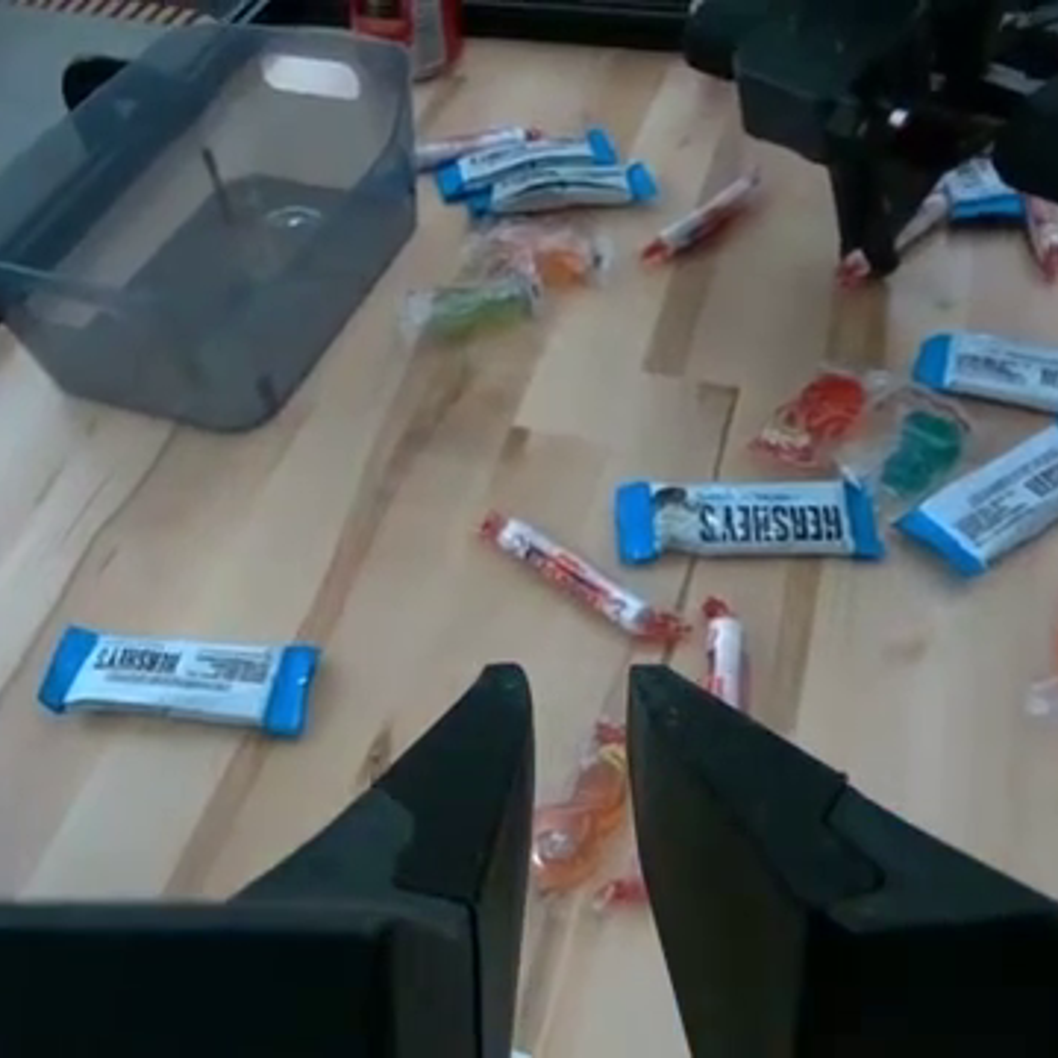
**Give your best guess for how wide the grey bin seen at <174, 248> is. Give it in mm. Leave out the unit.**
217

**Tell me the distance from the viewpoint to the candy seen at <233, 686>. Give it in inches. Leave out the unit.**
12.8

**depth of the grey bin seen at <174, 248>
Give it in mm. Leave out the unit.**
492

